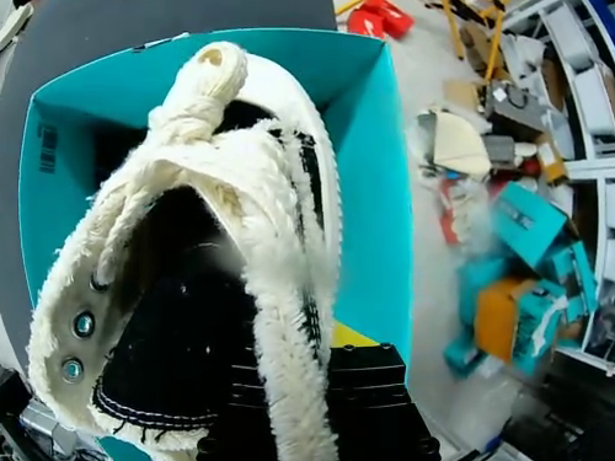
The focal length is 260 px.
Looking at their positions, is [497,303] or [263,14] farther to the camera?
[497,303]

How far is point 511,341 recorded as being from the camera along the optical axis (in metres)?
0.783

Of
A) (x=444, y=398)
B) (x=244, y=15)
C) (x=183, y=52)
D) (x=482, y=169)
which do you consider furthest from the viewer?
(x=444, y=398)

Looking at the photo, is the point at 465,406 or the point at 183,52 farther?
the point at 465,406

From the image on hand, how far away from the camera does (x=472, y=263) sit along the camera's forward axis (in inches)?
44.26

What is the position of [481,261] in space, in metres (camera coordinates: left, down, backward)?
(-0.881, 0.159, -1.105)

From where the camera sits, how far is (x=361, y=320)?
0.217 meters

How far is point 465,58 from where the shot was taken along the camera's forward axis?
1.193 metres

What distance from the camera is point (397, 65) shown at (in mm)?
1104

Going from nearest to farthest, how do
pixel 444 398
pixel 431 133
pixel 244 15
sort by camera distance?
pixel 244 15 → pixel 431 133 → pixel 444 398

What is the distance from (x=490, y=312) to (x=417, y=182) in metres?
0.713

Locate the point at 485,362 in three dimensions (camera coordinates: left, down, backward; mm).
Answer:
(-1174, 892, -1276)

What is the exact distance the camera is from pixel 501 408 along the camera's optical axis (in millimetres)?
1468

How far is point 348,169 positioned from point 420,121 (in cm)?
115.0

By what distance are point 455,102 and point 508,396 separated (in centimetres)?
248.0

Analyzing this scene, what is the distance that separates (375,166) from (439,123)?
1125 millimetres

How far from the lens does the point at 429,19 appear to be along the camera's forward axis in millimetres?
1122

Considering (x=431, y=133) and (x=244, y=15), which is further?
(x=431, y=133)

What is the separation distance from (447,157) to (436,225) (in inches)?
13.30

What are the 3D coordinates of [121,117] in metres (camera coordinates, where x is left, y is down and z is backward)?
(0.190, -0.113, -0.195)

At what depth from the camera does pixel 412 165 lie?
1.132 m

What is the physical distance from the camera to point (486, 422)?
1.438 metres

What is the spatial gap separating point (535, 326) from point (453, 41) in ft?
5.566
